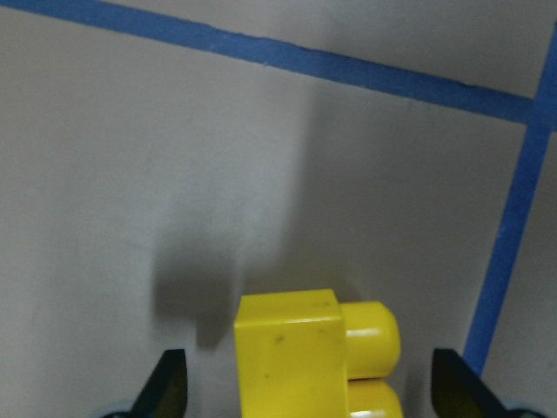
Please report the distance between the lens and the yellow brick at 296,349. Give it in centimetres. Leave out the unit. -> 13.7
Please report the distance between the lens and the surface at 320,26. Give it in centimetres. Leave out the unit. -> 15.4
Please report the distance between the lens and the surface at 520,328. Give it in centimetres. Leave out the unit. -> 16.7
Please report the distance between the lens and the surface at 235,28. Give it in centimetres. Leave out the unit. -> 15.5
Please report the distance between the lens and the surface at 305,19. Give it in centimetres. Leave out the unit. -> 15.4
